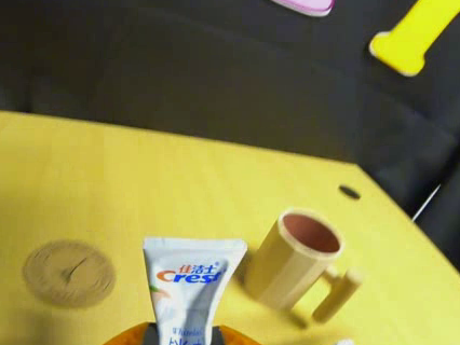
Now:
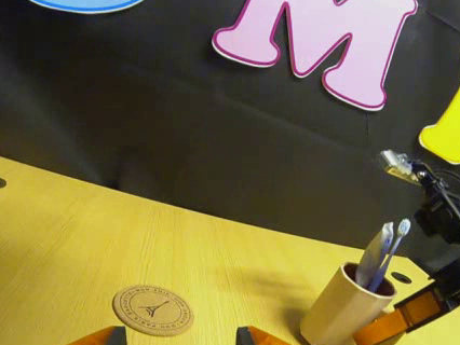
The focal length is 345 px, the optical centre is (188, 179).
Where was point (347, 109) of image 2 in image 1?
[287, 13]
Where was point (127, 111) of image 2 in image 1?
[29, 32]
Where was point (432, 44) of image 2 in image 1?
out of view
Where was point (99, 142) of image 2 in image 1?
[4, 70]
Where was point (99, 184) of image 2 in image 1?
[9, 111]
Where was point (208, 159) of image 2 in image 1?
[127, 73]
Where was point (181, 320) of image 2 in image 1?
[104, 280]
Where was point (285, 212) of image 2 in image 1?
[218, 125]
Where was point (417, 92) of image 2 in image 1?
out of view
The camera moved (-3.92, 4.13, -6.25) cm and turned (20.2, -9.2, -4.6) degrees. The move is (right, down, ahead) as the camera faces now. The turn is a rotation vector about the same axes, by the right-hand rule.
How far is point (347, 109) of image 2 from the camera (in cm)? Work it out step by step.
Match in image 1: (287, 13)
Lens distortion: too large to triangulate
Estimated depth ≈ 58.8 cm
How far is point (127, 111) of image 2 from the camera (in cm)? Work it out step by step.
Match in image 1: (29, 32)
Lens distortion: too large to triangulate
Estimated depth ≈ 59.3 cm
